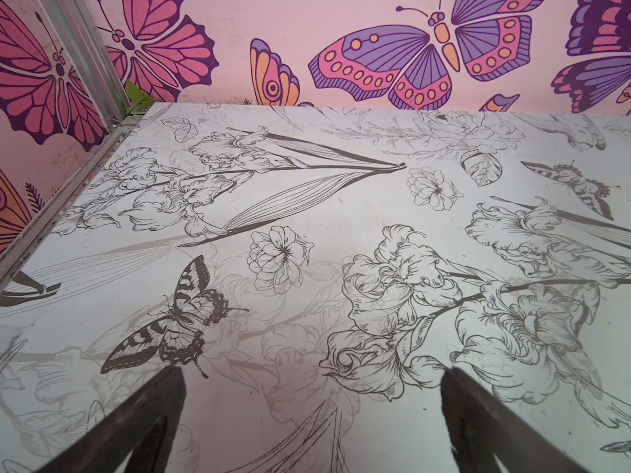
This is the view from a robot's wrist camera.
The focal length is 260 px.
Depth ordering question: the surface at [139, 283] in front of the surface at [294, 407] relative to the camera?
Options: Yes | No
No
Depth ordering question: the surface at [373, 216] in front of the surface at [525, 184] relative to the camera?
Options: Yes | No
Yes
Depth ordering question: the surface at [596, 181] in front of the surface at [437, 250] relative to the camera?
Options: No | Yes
No
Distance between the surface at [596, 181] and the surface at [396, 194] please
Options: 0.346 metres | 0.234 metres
0.234 metres
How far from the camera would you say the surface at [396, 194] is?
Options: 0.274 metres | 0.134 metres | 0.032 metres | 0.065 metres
0.274 metres
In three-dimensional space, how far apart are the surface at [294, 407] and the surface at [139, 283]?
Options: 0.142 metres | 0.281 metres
0.142 metres
